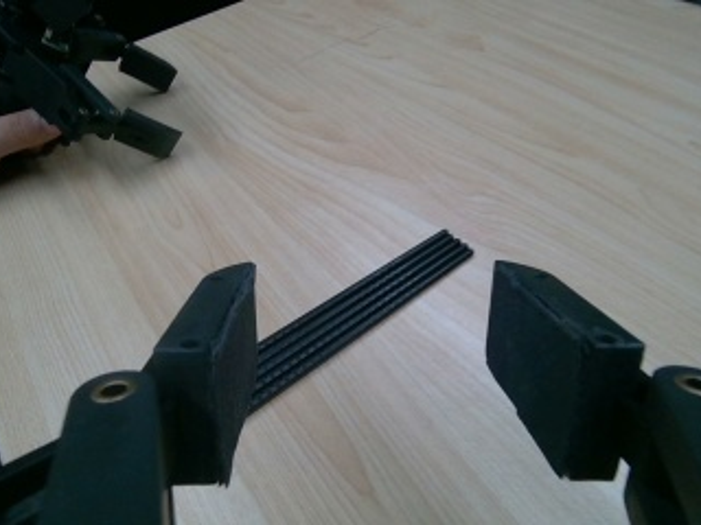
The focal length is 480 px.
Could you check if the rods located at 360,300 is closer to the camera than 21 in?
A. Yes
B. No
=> A
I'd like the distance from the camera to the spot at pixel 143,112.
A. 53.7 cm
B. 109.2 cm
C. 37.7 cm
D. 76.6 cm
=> C
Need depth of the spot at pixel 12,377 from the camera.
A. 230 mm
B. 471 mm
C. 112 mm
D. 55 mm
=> A
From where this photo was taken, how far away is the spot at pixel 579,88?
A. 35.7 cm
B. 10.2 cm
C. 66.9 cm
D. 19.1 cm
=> A
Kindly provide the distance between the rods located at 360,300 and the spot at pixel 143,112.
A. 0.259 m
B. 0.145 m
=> A
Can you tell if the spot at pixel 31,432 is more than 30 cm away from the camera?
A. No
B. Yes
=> A
